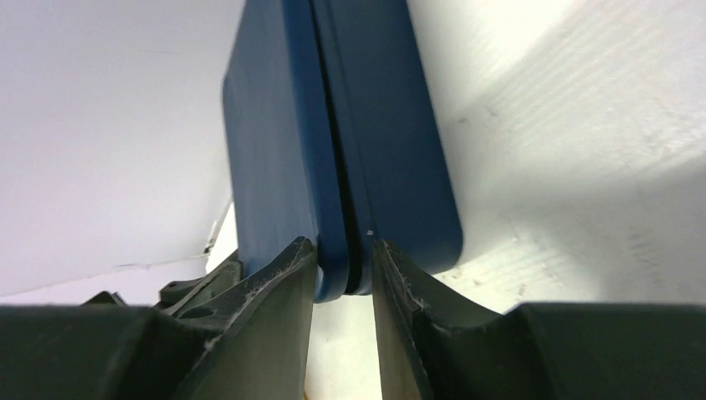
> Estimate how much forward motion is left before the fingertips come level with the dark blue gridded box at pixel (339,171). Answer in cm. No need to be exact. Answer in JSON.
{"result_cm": 3}
